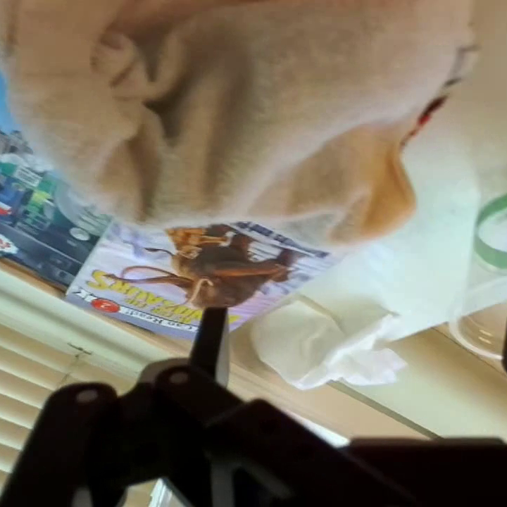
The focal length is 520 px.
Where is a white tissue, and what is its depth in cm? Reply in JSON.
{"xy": [305, 347], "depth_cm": 53.5}
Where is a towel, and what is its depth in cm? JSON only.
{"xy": [217, 111], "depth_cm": 20.2}
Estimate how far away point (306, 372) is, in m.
0.54
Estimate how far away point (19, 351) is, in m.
0.49
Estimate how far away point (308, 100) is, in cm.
19.5
